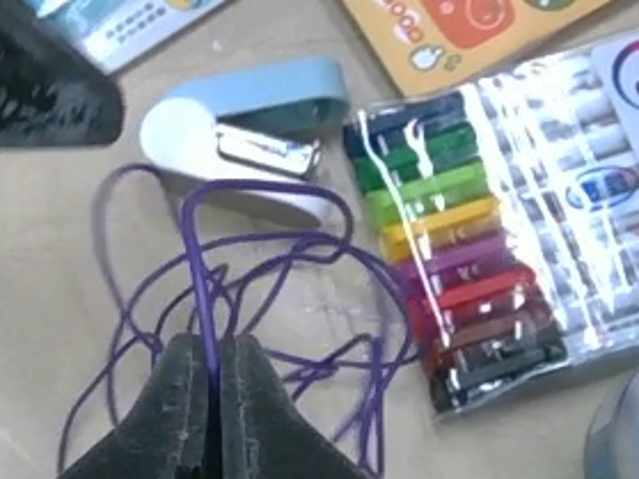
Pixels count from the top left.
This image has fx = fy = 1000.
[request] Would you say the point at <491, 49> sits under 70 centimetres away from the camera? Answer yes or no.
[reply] Yes.
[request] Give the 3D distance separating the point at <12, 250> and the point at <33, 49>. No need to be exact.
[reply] 20 centimetres.
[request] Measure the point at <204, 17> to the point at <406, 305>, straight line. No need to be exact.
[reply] 13 centimetres.
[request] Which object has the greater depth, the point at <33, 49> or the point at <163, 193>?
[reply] The point at <163, 193>.
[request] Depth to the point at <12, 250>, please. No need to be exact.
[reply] 34 centimetres.
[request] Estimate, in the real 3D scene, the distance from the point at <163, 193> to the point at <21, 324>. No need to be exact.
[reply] 7 centimetres.
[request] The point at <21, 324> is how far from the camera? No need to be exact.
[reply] 33 centimetres.
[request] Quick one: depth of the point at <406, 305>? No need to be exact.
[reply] 31 centimetres.
